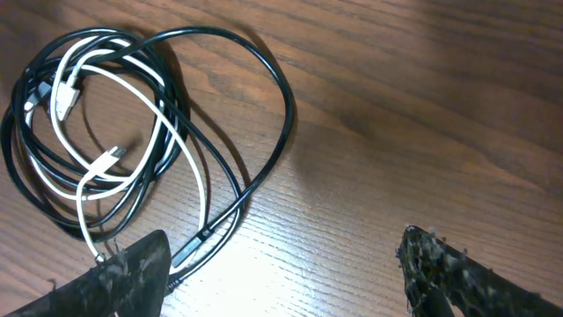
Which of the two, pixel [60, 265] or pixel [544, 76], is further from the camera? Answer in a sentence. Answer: Of the two, pixel [60, 265] and pixel [544, 76], the farther is pixel [60, 265].
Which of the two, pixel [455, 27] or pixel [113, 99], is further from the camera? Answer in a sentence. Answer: Of the two, pixel [455, 27] and pixel [113, 99], the farther is pixel [113, 99].
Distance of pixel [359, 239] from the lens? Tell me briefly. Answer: Judging by eye, pixel [359, 239] is 17.5 cm from the camera.
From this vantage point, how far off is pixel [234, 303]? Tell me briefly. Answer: Pixel [234, 303] appears at a camera distance of 18.6 cm.
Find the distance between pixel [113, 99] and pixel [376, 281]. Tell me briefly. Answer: The distance of pixel [113, 99] from pixel [376, 281] is about 21.7 cm.
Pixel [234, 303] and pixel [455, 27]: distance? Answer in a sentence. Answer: The real-world distance between pixel [234, 303] and pixel [455, 27] is approximately 22.0 cm.
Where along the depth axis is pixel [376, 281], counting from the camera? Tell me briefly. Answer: Pixel [376, 281] sits 17.2 cm from the camera.
